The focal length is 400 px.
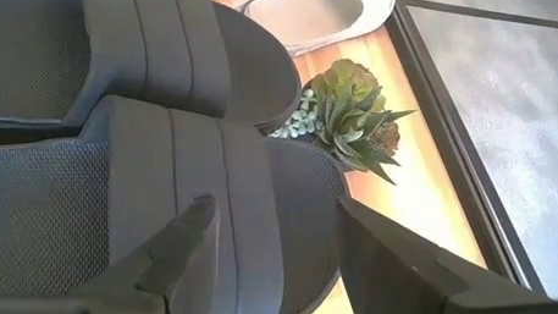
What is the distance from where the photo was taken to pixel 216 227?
0.307 ft

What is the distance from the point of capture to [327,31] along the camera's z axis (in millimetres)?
503

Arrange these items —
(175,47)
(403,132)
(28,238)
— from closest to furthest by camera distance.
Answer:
(28,238) → (175,47) → (403,132)

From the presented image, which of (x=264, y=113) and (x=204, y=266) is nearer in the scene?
(x=204, y=266)

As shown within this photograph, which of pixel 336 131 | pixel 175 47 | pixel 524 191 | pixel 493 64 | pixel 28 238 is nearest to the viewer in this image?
pixel 28 238

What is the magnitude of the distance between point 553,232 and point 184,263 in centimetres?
236.7

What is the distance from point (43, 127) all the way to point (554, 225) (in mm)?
2380

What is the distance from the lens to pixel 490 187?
1.93 metres

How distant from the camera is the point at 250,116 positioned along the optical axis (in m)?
0.20

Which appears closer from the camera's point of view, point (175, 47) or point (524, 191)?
point (175, 47)

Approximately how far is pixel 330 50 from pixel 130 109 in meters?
0.43

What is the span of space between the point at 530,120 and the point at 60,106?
2681mm

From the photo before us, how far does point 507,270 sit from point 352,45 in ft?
1.08

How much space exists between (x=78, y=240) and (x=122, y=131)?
4.2 cm

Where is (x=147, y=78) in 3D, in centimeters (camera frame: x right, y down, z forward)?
(-5.2, -3.1, 15.2)

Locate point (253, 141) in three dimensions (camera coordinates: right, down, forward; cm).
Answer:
(-1.1, -0.6, 16.1)

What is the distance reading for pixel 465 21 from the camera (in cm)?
259.8

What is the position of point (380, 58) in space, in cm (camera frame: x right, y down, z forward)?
(13.9, -13.7, 56.2)

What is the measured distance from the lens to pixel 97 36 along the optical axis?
0.14m

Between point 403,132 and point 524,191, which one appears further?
point 524,191

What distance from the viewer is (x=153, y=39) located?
0.16 metres

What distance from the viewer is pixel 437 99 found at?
54.9 centimetres

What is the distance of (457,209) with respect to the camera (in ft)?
1.61
